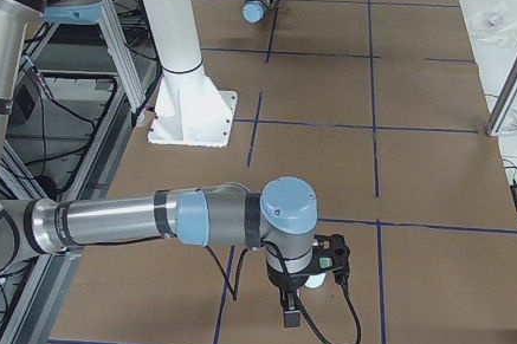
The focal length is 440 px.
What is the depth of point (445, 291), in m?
1.12
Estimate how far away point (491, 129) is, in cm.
141.1
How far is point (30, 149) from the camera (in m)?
2.43
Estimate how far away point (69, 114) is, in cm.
256.2
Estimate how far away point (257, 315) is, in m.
1.08
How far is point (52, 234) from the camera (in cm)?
71.6
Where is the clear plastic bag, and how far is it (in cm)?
(492, 26), 196.2 cm
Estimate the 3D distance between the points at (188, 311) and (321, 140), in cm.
70.6
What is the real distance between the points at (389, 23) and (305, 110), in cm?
68.2
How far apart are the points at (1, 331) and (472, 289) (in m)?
1.82
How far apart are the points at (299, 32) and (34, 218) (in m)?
1.43
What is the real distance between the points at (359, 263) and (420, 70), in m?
0.90
